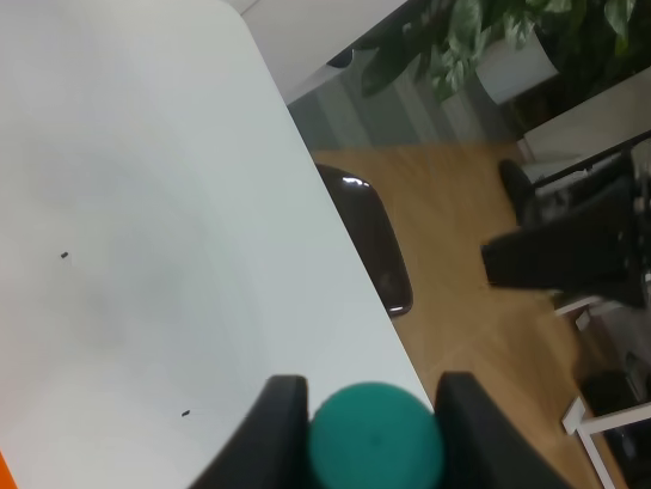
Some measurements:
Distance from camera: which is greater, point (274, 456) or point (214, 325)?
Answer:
point (214, 325)
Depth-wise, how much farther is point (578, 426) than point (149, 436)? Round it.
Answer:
107 in
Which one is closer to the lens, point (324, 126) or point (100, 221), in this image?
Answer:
point (100, 221)
